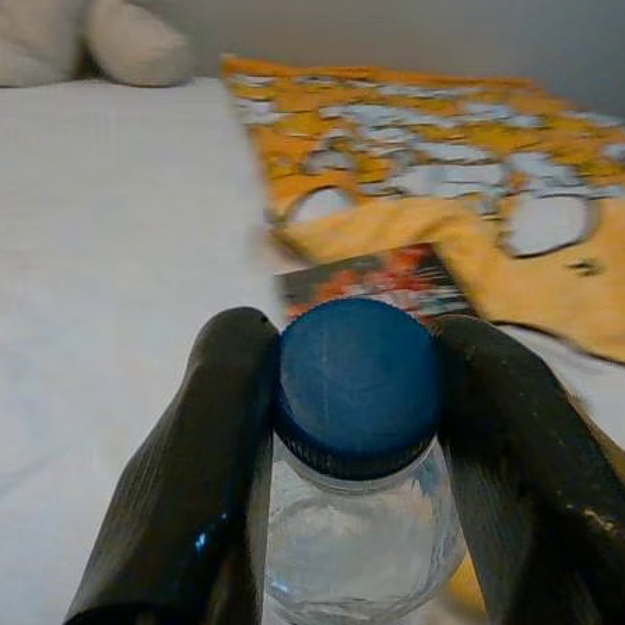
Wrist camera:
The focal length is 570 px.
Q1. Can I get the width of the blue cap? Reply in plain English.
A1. The real width of the blue cap is roughly 2.5 centimeters.

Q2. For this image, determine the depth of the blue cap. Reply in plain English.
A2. Measured from the camera, the blue cap is 8.5 centimeters away.

